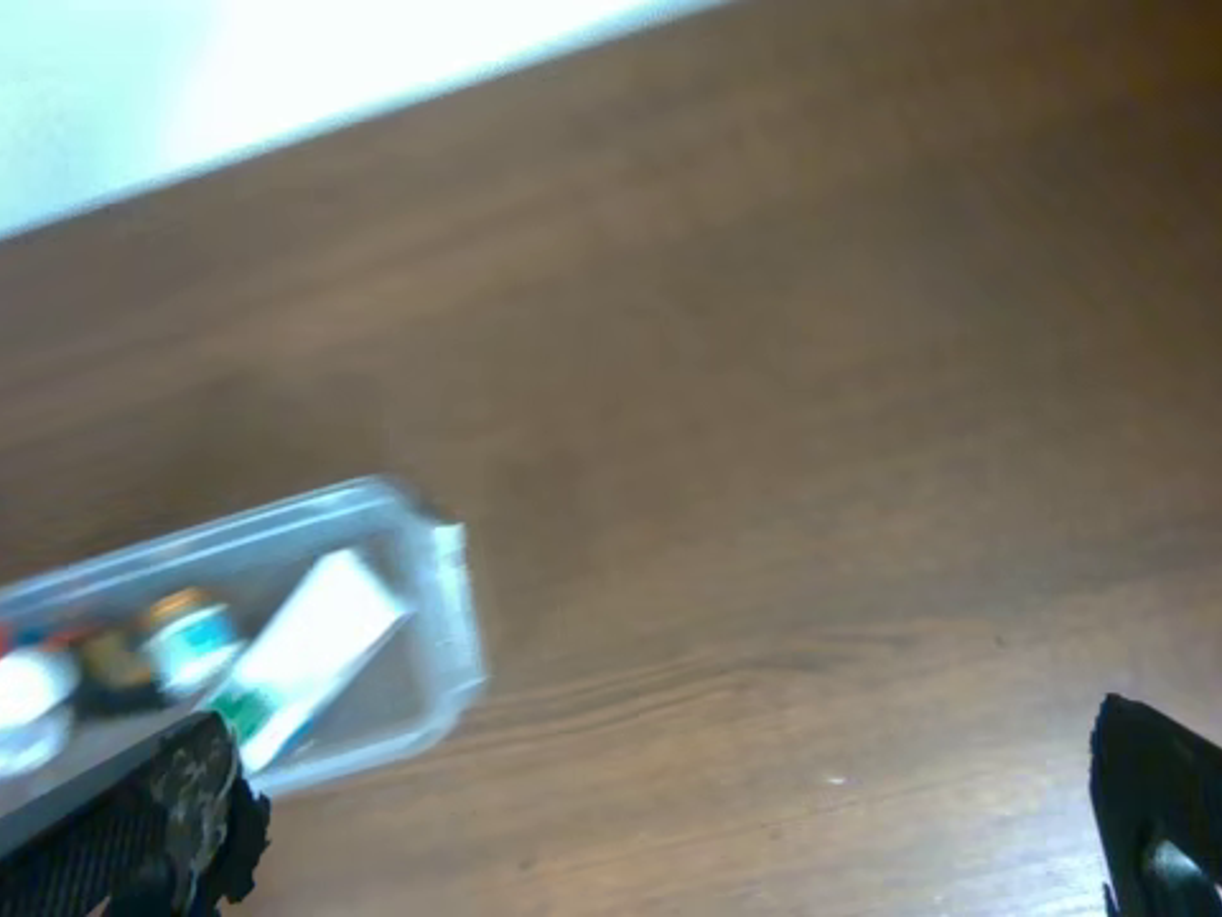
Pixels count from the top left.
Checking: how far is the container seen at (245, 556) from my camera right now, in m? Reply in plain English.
The container seen at (245, 556) is at a depth of 0.476 metres.
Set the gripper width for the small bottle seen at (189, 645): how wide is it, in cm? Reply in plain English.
A grasp on the small bottle seen at (189, 645) requires a jaw opening of about 4.8 centimetres.
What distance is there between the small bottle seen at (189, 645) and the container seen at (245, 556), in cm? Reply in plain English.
The segment joining the small bottle seen at (189, 645) and the container seen at (245, 556) has a length of 5.8 centimetres.
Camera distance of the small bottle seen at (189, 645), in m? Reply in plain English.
The depth of the small bottle seen at (189, 645) is 0.467 metres.
